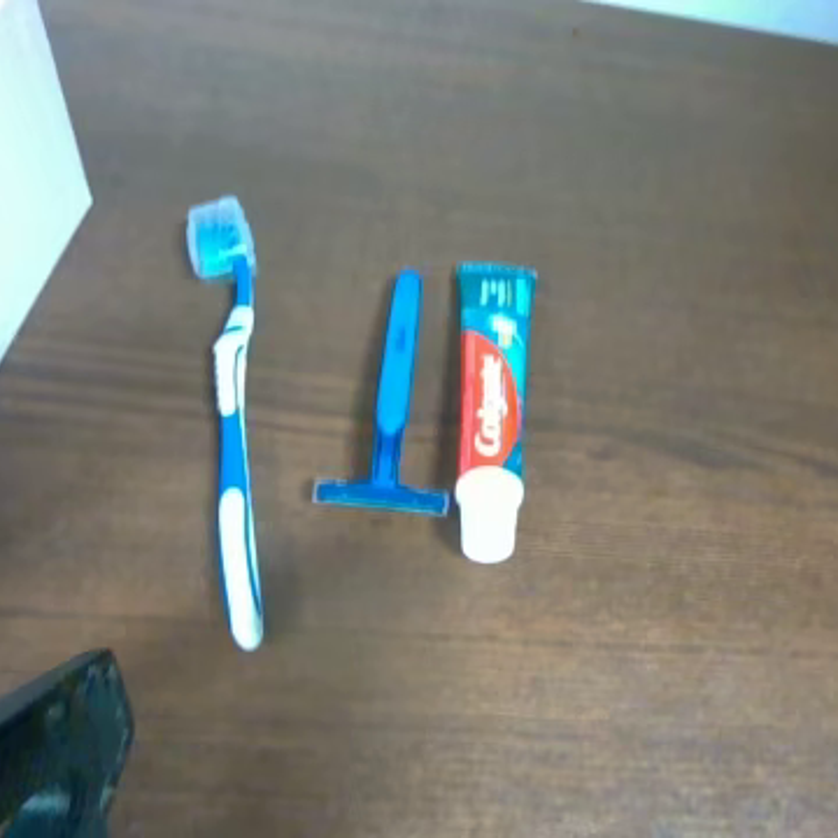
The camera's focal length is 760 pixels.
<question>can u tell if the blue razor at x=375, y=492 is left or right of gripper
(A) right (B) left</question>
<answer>B</answer>
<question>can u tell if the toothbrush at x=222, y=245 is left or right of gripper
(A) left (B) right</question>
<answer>A</answer>
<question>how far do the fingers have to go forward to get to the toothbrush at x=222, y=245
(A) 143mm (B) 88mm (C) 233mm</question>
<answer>C</answer>
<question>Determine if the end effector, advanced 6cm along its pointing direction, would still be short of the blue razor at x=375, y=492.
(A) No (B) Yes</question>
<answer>B</answer>
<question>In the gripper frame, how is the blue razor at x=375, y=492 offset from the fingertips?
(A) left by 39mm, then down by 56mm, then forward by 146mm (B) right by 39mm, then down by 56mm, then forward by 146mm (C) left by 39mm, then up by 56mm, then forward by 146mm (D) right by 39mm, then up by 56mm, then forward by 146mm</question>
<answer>A</answer>
